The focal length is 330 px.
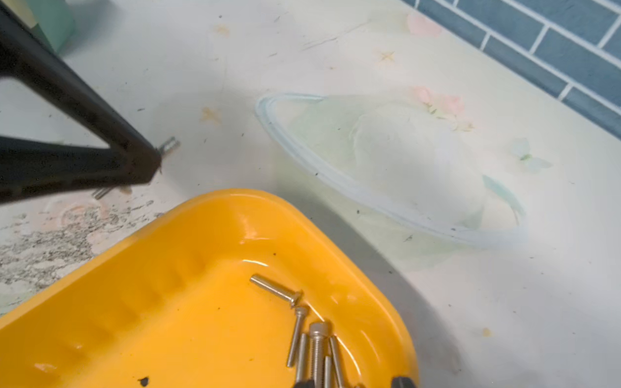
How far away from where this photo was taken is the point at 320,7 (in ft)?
1.534

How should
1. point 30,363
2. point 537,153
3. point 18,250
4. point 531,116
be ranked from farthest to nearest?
point 531,116 > point 537,153 > point 18,250 > point 30,363

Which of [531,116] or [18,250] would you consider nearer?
[18,250]

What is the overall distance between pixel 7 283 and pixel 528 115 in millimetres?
496

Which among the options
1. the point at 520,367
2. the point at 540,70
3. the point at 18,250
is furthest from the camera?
the point at 540,70

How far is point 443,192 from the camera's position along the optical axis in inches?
11.78

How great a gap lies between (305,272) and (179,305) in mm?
88

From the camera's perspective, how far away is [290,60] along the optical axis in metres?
0.395

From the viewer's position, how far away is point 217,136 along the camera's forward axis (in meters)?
0.323

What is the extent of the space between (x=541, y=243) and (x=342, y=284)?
0.658 feet

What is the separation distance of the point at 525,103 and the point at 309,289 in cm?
34.6

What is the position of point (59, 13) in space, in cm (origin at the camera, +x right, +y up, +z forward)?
(-25.1, 17.0, 36.7)

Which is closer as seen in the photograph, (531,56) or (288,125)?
(288,125)

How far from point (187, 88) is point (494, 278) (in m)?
0.336

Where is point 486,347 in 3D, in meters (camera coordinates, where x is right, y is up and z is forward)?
(0.127, -0.103, 0.224)

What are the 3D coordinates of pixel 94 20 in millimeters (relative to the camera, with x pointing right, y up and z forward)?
(-244, 184, 410)

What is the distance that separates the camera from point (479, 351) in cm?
22.2

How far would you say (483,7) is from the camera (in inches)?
17.25

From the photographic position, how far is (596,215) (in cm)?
29.3

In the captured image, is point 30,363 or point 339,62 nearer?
point 30,363

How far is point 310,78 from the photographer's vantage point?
0.378m

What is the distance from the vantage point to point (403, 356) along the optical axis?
0.164 m

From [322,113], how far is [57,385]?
0.279 m
